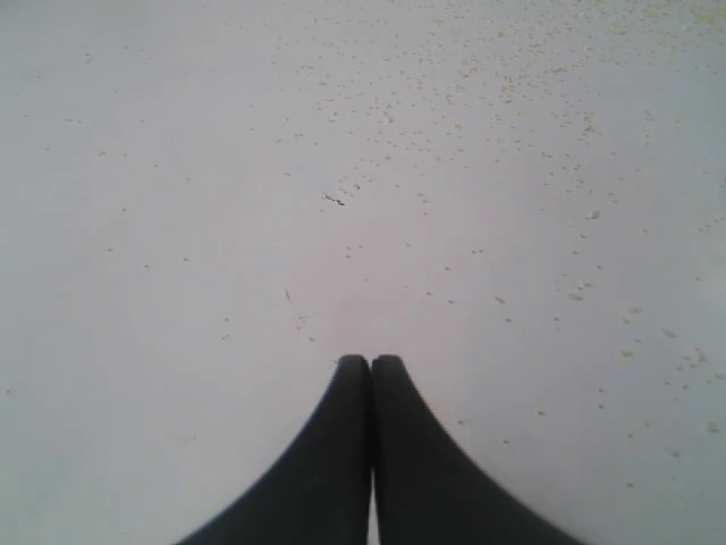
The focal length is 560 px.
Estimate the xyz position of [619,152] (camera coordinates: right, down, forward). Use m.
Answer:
(0.151, -0.055, 0.330)

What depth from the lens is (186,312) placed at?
271 millimetres

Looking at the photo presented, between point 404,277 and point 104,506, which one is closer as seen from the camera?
point 104,506

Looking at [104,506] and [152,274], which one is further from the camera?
[152,274]

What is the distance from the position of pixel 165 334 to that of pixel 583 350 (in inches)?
7.50

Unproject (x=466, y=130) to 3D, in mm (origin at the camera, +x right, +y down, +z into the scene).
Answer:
(66, -74, 351)

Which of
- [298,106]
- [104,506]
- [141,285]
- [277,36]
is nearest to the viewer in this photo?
[104,506]

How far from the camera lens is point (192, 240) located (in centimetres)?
30.1

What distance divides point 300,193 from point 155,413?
14.1 centimetres

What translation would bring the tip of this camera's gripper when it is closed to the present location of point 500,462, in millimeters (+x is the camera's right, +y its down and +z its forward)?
(52, 52, 99)

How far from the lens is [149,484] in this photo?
0.22m

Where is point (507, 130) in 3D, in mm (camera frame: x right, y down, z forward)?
(91, -73, 350)

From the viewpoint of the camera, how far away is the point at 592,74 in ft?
1.25

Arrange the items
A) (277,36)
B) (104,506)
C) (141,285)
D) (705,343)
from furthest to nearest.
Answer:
(277,36)
(141,285)
(705,343)
(104,506)

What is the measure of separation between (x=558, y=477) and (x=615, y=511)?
21 millimetres

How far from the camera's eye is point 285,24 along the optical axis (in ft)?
1.47

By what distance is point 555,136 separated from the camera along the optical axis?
34.3cm

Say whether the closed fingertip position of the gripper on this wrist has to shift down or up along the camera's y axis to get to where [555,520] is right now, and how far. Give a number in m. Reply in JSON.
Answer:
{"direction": "down", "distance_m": 0.067}

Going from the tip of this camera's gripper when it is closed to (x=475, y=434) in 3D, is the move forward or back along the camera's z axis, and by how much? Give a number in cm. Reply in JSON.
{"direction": "forward", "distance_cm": 10.6}

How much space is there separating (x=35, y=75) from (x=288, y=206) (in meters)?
0.24

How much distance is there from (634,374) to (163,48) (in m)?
0.39

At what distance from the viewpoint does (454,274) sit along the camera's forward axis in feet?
0.92

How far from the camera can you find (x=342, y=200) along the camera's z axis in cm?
31.6

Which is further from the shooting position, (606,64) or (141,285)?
(606,64)

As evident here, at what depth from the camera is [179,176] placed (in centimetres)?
33.5

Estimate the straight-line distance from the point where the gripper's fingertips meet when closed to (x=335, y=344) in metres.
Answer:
0.14

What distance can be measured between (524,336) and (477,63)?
225mm
